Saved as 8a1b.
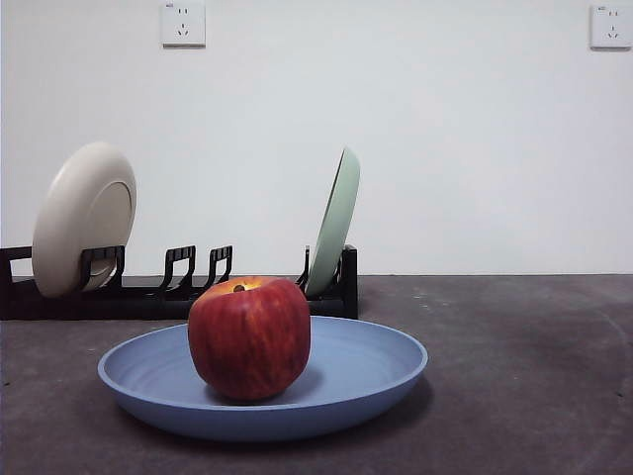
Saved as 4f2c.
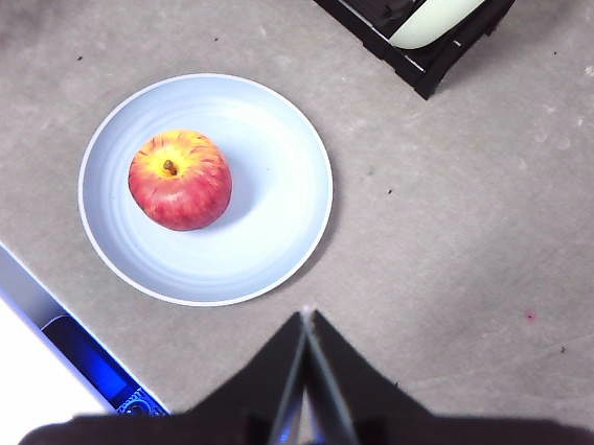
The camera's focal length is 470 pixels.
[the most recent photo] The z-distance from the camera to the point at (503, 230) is 42.0 centimeters.
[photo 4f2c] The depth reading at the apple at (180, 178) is 33.2 centimeters.
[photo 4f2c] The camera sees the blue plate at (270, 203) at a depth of 40.6 centimeters.
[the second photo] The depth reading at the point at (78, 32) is 43.6 centimeters.
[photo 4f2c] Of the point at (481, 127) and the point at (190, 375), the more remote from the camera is the point at (481, 127).
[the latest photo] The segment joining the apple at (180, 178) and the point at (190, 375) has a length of 15.0 centimeters.
